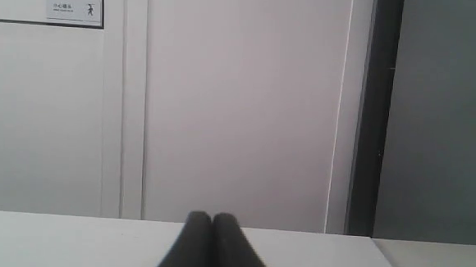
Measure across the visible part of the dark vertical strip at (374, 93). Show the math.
Actual size ≈ 5.6 cm
Opposite edges: (364, 92), (390, 96)
Size in the image = √((390 − 364)² + (96 − 92)²) = 26 px
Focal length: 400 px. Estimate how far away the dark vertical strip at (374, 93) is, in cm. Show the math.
Distance = focal length × actual size ÷ size in the image = 400 × 5.6 ÷ 26 = 86.2 cm
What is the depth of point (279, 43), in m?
0.900
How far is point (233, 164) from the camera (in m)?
0.942
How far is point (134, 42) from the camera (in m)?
0.931
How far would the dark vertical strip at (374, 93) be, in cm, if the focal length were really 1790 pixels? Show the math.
Distance = focal length × actual size ÷ size in the image = 1790 × 5.6 ÷ 26 = 385.5 cm
